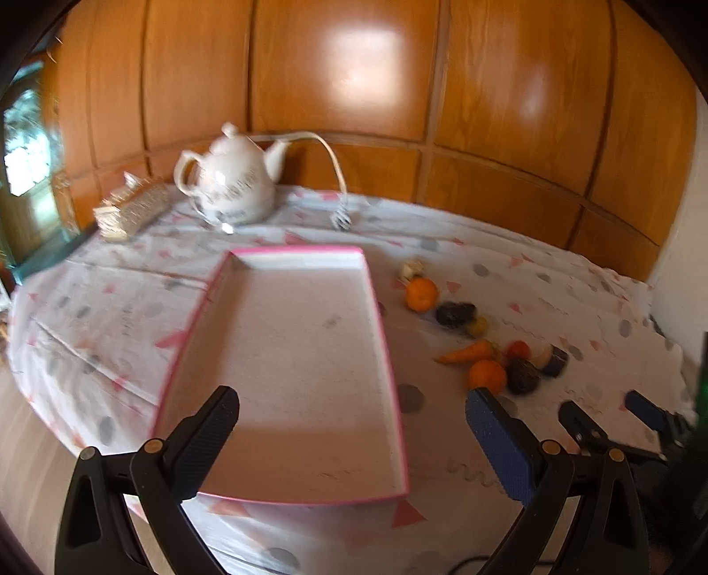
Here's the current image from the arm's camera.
### what is distance of the spot at pixel [467, 322] to the camera
Options: 0.16 m | 0.29 m
0.29 m

### What's the z-distance of the spot at pixel [329, 135] from the camera?
Options: 0.19 m | 0.47 m | 0.30 m | 0.12 m
0.47 m

### is the spot at pixel [514, 509] more distant from the lens than the spot at pixel [248, 202]
Options: No | Yes
No

### What's farther from the viewpoint: the spot at pixel [121, 379] or the spot at pixel [452, 121]?
Options: the spot at pixel [452, 121] | the spot at pixel [121, 379]
the spot at pixel [452, 121]

### Depth of the spot at pixel [404, 128] from the viewer?
Options: 0.30 m | 0.43 m
0.43 m

